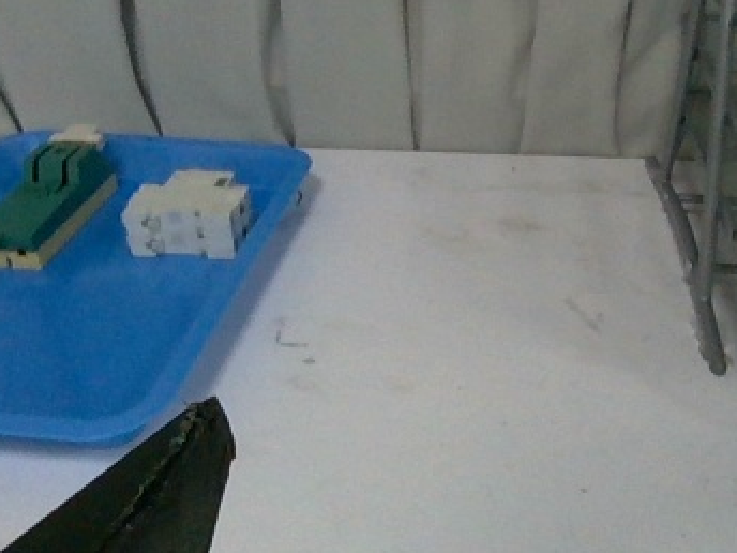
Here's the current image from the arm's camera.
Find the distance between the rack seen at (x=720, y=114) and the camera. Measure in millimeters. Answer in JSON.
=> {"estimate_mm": 470}
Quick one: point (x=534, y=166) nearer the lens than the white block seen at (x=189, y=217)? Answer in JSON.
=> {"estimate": false}
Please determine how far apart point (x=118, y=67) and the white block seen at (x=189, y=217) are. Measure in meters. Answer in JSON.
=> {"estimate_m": 0.205}
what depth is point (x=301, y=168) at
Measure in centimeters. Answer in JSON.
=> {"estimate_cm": 65.8}
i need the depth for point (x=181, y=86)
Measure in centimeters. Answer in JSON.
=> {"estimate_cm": 71.3}
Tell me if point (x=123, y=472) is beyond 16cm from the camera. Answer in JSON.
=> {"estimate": false}
